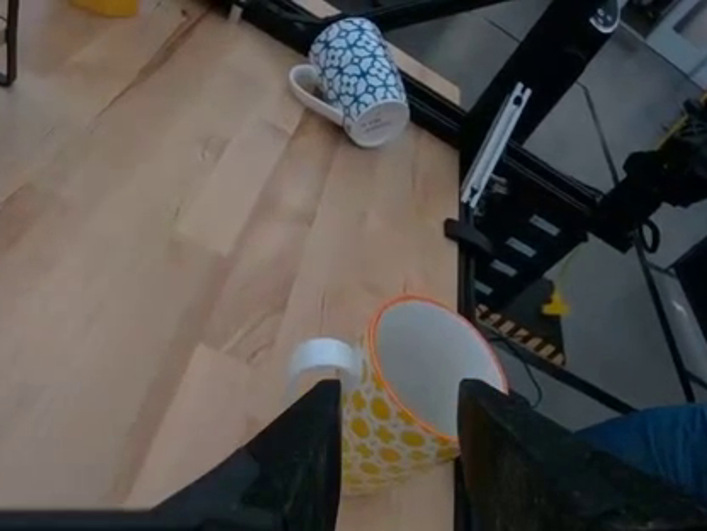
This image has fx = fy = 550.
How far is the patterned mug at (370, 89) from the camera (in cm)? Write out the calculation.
Physical size ≈ 12.6 cm
Edges: (313, 44), (408, 119)
Apparent size = √((408 - 313)² + (119 - 44)²) = 121 px
Depth = focal length × physical size / apparent size = 550 × 12.6 / 121 = 57.3 cm
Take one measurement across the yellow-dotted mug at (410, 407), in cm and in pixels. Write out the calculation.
Physical size ≈ 7.6 cm
Edges: (370, 322), (437, 462)
Apparent size = √((437 - 370)² + (462 - 322)²) = 155 px
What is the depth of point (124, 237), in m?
0.364
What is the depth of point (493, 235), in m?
0.773
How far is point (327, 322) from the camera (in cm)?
41.2
